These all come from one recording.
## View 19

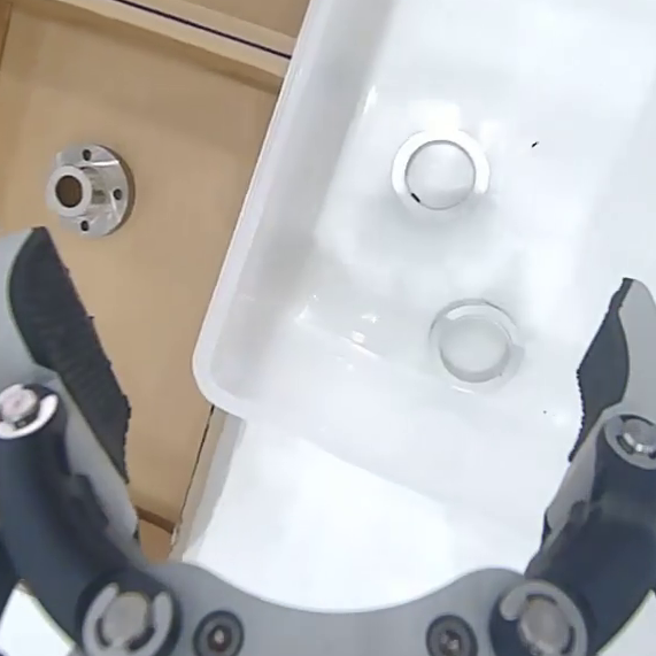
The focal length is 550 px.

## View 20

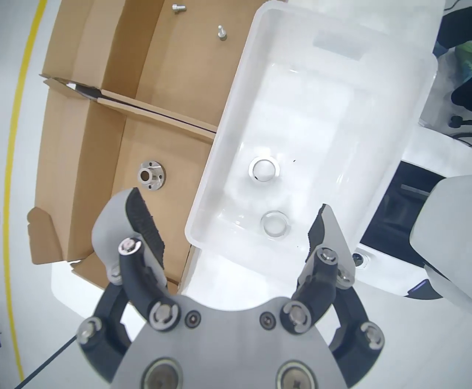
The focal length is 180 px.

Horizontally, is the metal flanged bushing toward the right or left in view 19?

left

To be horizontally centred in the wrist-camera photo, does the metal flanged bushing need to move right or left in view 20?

right

